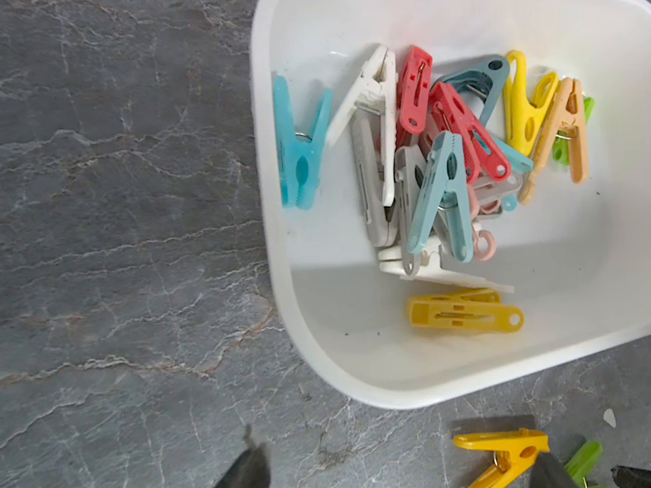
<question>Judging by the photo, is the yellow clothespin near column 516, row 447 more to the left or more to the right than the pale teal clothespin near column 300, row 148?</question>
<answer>right</answer>
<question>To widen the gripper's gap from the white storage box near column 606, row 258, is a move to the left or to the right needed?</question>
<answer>left</answer>
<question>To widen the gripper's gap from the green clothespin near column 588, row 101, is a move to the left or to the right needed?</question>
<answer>left</answer>
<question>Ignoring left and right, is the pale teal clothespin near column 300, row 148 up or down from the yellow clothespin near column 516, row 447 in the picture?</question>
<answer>up</answer>
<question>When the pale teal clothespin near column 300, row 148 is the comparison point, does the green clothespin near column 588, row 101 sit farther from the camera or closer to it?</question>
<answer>farther</answer>
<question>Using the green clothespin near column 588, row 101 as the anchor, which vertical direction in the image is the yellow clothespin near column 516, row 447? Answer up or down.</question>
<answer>down</answer>
